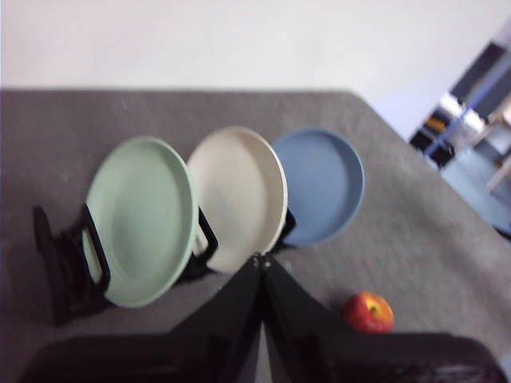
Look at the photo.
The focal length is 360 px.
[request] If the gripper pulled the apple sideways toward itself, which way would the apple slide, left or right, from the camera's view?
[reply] Left
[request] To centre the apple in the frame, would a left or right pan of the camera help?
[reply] Right
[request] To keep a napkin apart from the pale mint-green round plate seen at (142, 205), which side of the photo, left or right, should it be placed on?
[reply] Right
